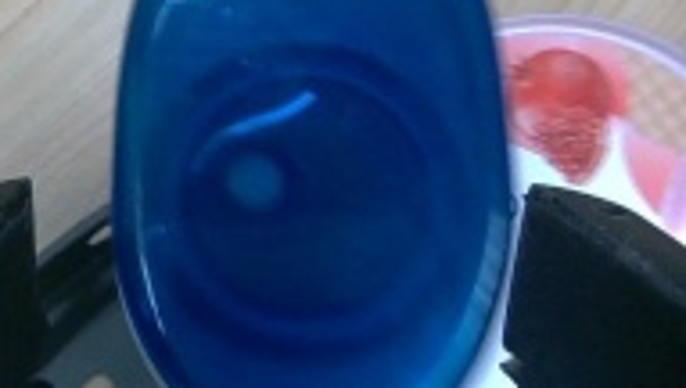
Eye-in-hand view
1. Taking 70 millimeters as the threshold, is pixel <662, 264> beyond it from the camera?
Yes.
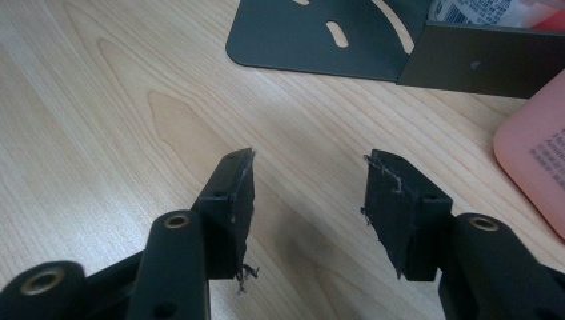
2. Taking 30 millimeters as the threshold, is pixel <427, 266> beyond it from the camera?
Yes.
